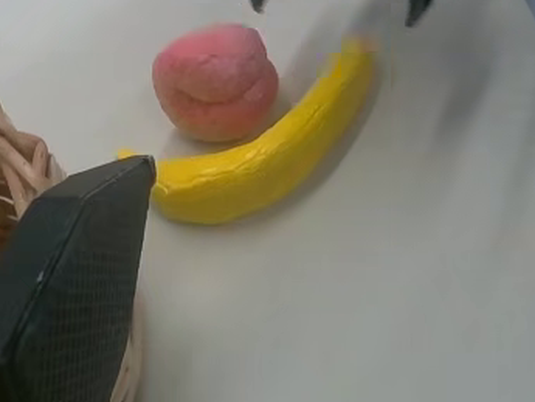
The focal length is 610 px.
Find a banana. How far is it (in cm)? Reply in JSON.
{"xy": [214, 188], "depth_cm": 28.5}
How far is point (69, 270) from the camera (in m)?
0.067
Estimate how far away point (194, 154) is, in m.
0.319
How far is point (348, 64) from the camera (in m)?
0.328
